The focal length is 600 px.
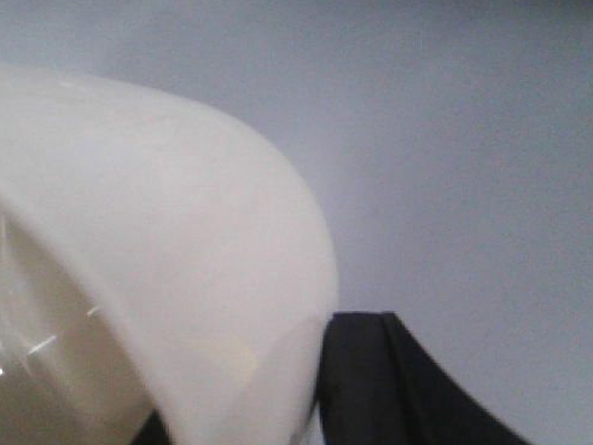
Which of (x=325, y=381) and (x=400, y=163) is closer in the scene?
(x=325, y=381)

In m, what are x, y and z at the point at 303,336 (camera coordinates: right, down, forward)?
(0.001, 0.021, 0.112)

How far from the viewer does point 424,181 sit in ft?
3.560

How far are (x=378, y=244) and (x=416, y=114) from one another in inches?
10.71

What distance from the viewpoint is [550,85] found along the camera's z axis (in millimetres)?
1161

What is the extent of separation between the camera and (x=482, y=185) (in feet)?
3.548

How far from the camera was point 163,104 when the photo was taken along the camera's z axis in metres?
0.154

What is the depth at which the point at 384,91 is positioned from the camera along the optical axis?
45.70 inches

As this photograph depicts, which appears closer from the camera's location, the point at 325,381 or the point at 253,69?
the point at 325,381

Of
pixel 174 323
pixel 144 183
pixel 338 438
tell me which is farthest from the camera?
pixel 144 183

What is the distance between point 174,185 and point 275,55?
1.120 metres

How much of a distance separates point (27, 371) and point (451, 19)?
1231mm

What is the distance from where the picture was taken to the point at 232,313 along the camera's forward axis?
12.3 centimetres

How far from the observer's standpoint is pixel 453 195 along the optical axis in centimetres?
107.8

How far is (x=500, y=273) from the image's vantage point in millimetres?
1042

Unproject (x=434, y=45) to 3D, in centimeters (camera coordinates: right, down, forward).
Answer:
(27.9, -35.9, 120.9)

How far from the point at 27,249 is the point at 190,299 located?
0.218 ft

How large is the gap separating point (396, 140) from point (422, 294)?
28.6cm

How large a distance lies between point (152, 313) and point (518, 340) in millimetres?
989

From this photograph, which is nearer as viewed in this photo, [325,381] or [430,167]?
[325,381]

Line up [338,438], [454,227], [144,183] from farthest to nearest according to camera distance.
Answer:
1. [454,227]
2. [144,183]
3. [338,438]

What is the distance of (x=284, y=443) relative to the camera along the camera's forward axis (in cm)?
10.6

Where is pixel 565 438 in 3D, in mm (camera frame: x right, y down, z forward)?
(430, 344, 989)
